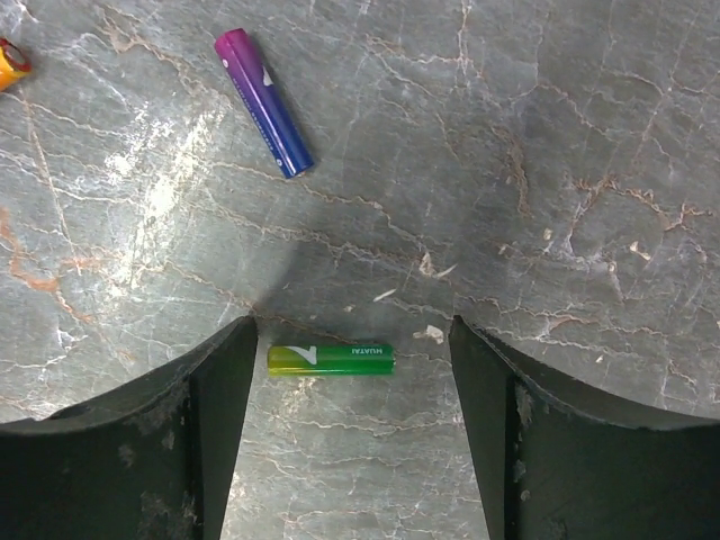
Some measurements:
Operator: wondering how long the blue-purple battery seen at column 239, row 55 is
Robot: approximately 0.043 m
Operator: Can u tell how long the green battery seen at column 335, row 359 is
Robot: approximately 0.042 m
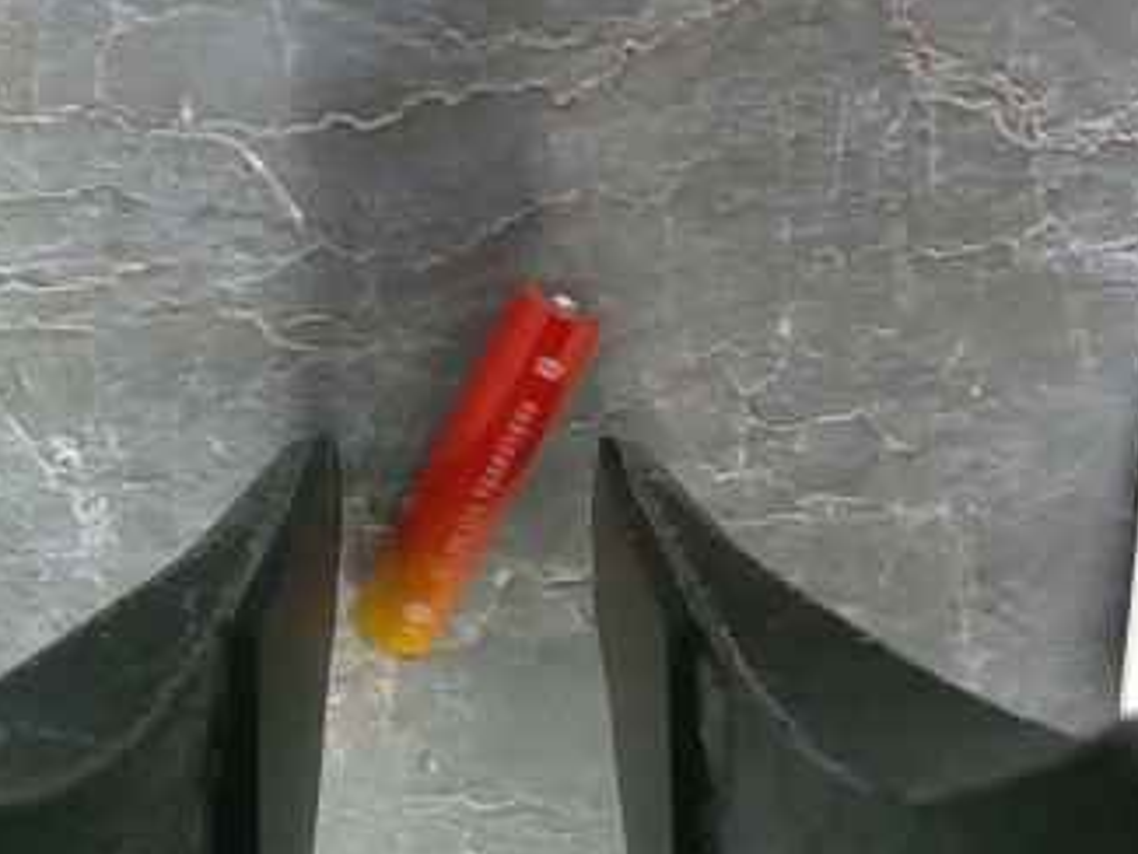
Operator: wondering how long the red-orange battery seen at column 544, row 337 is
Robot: approximately 0.045 m
